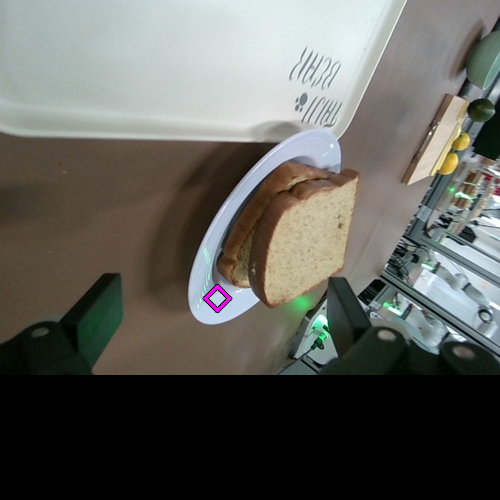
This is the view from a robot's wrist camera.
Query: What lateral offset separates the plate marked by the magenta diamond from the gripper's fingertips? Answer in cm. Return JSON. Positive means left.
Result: {"left_cm": 2}
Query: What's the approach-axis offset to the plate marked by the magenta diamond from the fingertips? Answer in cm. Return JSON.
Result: {"estimate_cm": 16}
